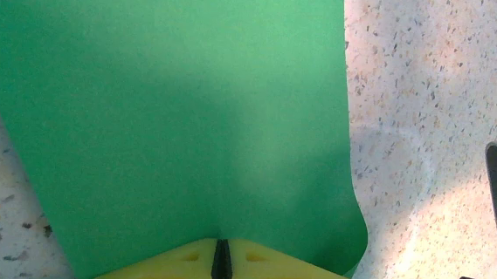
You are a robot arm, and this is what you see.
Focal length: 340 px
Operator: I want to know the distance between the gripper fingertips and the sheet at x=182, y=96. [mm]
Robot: 46 millimetres
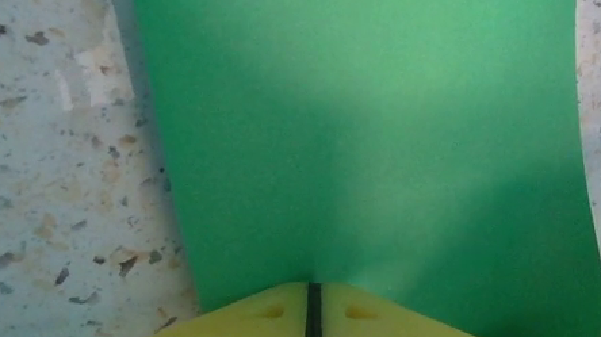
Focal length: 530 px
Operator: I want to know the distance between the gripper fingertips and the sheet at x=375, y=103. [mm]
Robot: 38 millimetres
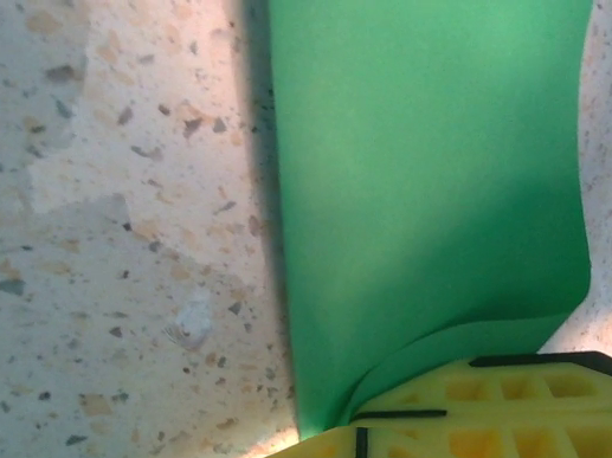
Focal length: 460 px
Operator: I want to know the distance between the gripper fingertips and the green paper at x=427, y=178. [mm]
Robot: 59 millimetres
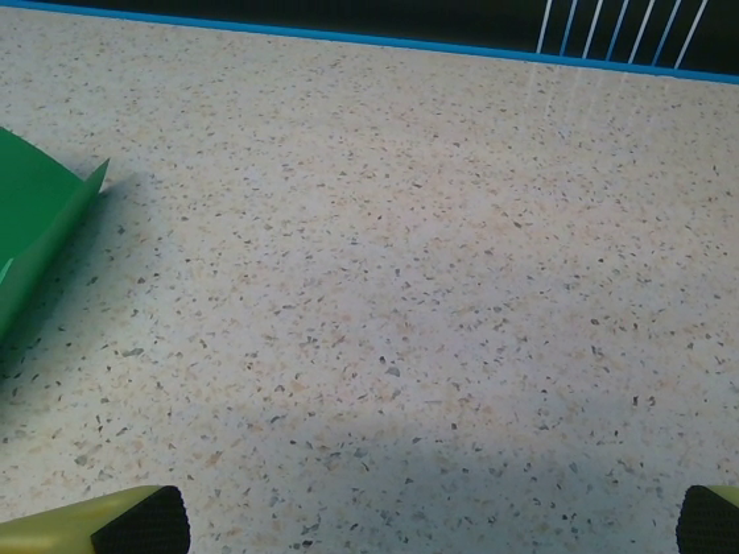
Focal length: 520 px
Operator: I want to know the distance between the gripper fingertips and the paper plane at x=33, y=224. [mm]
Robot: 216 millimetres
